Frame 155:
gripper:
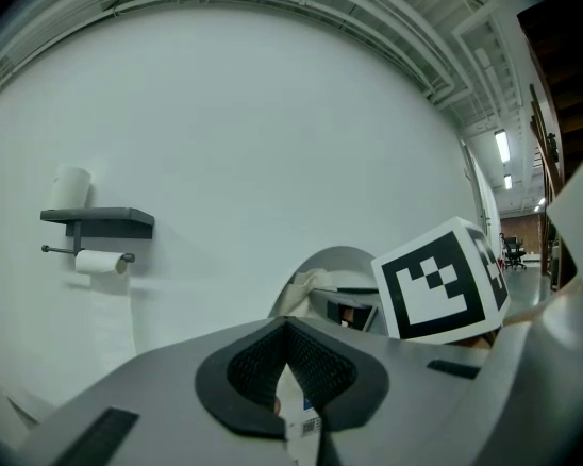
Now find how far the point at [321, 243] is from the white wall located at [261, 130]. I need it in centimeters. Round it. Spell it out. thirty-five centimetres
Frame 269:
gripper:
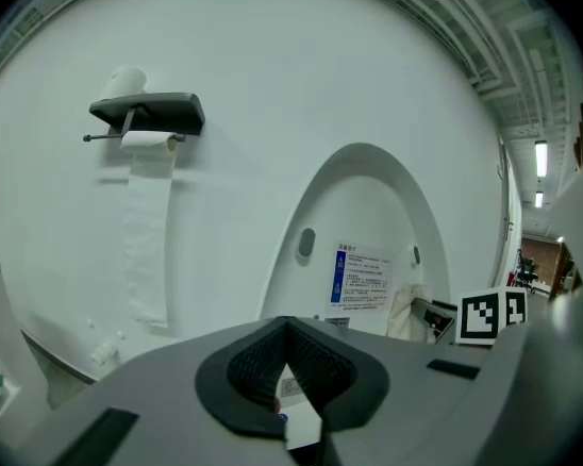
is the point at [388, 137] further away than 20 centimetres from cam yes
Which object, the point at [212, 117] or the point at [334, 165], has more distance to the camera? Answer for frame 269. the point at [212, 117]
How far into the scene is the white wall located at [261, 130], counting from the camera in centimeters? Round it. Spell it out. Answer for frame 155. forty centimetres
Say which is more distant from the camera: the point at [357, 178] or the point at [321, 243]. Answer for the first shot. the point at [357, 178]
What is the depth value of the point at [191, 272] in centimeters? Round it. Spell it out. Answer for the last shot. thirty-four centimetres
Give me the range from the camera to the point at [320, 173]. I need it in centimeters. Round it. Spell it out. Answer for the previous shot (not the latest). forty-five centimetres
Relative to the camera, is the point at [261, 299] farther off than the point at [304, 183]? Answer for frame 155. no
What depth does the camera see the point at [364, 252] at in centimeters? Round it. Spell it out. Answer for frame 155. twenty-six centimetres
